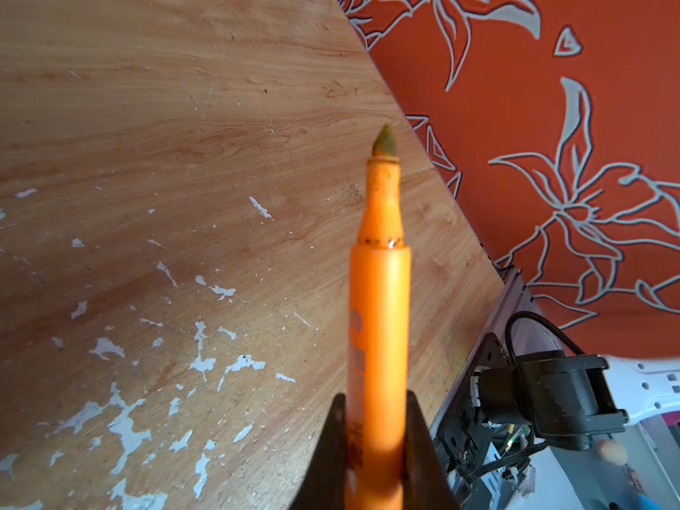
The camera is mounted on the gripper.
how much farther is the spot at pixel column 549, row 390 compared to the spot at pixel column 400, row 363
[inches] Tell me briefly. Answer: Around 8.1 inches, I think.
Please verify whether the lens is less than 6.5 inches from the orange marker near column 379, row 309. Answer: Yes.
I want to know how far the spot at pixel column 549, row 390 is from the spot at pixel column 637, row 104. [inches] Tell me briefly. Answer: Looks like 16.8 inches.
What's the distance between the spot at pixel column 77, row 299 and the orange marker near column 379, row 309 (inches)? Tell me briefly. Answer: I get 9.2 inches.
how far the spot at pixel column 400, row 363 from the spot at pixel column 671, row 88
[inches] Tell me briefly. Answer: Roughly 23.2 inches.
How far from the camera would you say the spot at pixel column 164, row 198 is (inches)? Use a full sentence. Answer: The spot at pixel column 164, row 198 sits about 10.3 inches away.
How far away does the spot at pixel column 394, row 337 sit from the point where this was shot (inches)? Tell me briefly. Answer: Close to 2.8 inches.
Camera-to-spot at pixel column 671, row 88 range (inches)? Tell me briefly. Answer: That's 13.8 inches.
